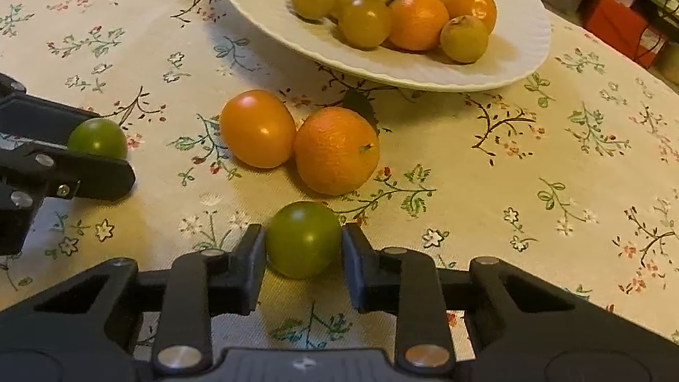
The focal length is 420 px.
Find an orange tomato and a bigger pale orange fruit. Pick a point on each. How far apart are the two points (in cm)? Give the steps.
Orange tomato: pixel (257, 128), depth: about 17.7 cm
Bigger pale orange fruit: pixel (335, 144), depth: about 16.6 cm
Gap across the image: about 3.3 cm
Depth gap = 17.7 - 16.6 = 1.1 cm
Straight-line distance = sqrt(gap across the image^2 + depth gap^2) = sqrt(3.3^2 + 1.1^2) = 3.5 cm
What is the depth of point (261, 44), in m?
0.244
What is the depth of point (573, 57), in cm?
26.5
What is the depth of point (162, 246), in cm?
16.2
